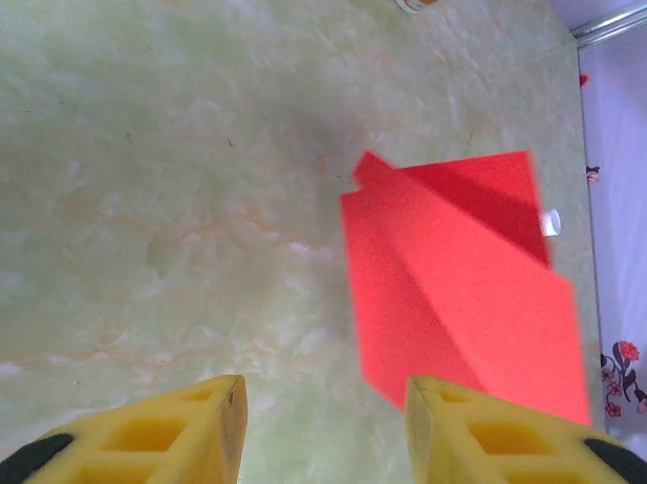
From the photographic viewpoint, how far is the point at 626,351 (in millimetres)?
637

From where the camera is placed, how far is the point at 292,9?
26.5 centimetres

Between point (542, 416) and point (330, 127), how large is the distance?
23.6 centimetres

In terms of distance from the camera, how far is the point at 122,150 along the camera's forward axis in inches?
7.31

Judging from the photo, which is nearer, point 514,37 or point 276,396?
point 276,396

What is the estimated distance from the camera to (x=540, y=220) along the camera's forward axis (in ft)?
0.60

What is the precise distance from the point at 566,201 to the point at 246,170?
20.60 inches

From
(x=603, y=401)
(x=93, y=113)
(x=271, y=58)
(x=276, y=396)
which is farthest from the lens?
(x=603, y=401)

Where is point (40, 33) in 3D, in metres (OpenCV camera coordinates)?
(-0.118, -0.087, 0.169)

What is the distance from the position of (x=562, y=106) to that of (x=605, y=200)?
187mm

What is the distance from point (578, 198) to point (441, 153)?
1.225ft

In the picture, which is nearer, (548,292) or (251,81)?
(548,292)

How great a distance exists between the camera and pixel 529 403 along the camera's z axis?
0.571ft

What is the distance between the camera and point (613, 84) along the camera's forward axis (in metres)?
0.69

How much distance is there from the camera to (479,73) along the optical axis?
44.0cm

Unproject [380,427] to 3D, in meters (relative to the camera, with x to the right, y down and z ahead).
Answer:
(0.038, 0.126, 0.279)

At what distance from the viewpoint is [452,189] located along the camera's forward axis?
0.628 feet
